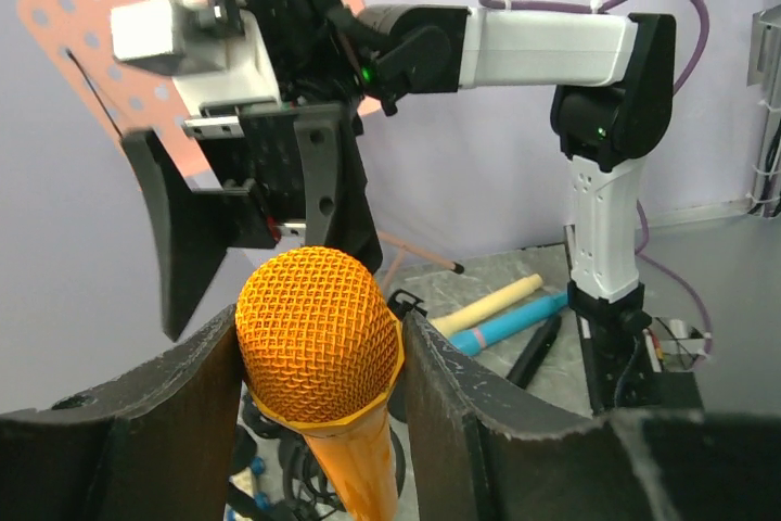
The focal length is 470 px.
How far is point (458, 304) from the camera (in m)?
0.872
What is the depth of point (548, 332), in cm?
72.6
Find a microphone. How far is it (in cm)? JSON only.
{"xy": [318, 325], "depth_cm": 11.7}
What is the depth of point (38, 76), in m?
0.738
